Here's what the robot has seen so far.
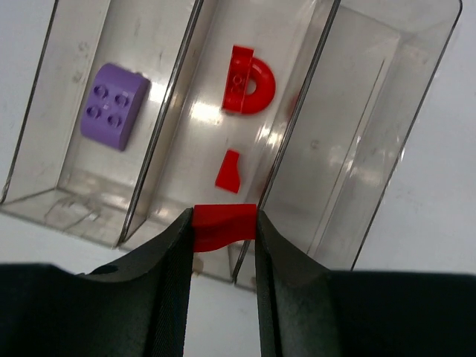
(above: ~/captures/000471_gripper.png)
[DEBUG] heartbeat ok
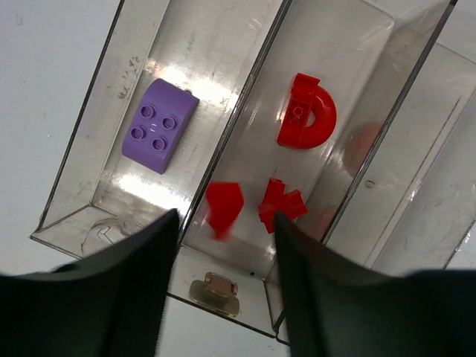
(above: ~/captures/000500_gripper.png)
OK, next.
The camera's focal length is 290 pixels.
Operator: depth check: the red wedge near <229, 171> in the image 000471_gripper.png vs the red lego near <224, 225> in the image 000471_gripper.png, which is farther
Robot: red wedge
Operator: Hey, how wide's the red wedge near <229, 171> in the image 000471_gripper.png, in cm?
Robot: 1.6
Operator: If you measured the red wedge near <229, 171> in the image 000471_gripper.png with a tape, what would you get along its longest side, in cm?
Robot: 3.1
